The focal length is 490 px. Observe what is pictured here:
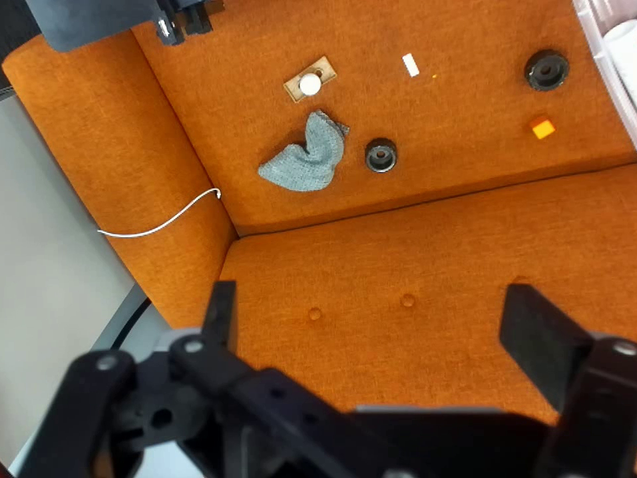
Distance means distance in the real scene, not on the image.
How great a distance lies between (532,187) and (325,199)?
0.396 metres

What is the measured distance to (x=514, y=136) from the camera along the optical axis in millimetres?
923

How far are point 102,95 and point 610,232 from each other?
0.886m

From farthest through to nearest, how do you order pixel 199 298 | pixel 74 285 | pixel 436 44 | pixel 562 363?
pixel 199 298 > pixel 74 285 > pixel 436 44 > pixel 562 363

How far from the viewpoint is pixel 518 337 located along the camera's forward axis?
15.6 centimetres

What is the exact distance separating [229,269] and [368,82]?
1.580 ft

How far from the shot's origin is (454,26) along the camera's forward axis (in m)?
0.827

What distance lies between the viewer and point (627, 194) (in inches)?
33.34

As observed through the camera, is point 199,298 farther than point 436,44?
Yes

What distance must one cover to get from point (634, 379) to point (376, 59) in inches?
33.05

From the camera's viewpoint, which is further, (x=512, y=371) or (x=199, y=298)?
(x=199, y=298)

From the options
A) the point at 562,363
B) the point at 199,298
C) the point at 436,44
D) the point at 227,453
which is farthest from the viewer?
the point at 199,298

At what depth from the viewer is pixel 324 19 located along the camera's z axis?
2.776 feet

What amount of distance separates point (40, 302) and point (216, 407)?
3.055 feet

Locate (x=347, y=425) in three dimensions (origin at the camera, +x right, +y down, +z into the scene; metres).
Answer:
(0.005, 0.032, 0.084)

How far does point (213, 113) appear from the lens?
968mm

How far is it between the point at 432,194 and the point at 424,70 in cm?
25.3

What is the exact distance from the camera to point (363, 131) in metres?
0.950

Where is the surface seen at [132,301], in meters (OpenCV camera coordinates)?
(-0.536, 0.179, 1.368)

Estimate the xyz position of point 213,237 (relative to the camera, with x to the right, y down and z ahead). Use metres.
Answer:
(-0.234, -0.004, 1.068)

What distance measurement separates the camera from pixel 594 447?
0.264ft

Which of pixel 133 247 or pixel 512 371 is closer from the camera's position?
pixel 512 371

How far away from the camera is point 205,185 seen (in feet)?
3.490
